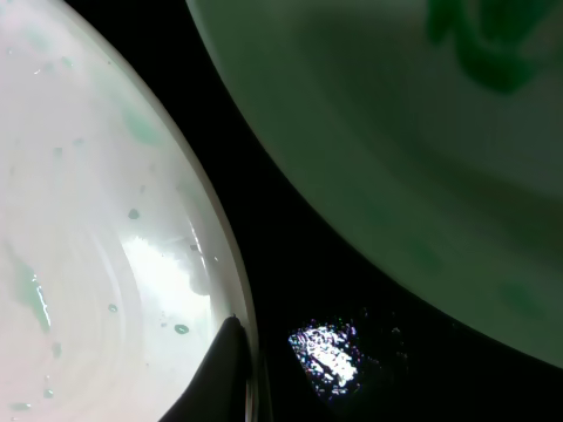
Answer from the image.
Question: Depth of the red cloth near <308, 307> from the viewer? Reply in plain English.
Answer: The camera can't see the red cloth from here.

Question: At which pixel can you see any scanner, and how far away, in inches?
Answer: I'd need a view that shows the scanner, and this one doesn't.

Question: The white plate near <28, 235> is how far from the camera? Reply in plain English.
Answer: In camera coordinates, the white plate near <28, 235> has a depth of 3.9 inches.

